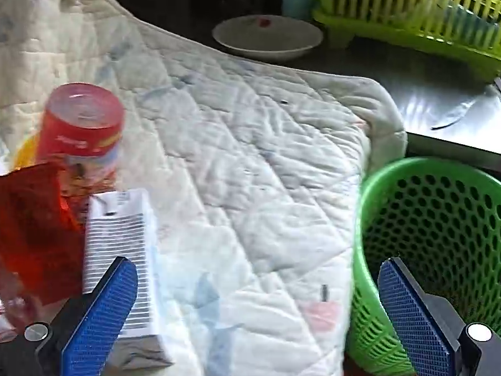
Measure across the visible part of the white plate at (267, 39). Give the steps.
True span ≈ 18.1 cm
Edges: (212, 37), (323, 40)
Span in pixels = √((323 − 212)² + (40 − 37)²) = 111 px
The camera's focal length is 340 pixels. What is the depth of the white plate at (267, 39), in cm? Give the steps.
Depth = focal length × true span ÷ span in pixels = 340 × 18.1 ÷ 111 = 55.4 cm
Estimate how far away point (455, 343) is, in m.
0.067
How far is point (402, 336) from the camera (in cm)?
9.1
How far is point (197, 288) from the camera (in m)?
0.240
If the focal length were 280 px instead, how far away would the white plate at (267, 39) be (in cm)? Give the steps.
Depth = focal length × true span ÷ span in pixels = 280 × 18.1 ÷ 111 = 45.7 cm
